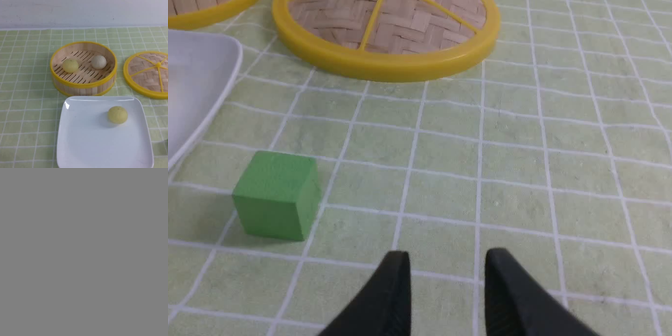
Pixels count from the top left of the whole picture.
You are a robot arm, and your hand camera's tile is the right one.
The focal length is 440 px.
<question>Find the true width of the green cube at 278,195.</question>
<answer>about 50 mm</answer>
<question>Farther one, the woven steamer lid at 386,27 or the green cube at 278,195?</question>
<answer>the woven steamer lid</answer>
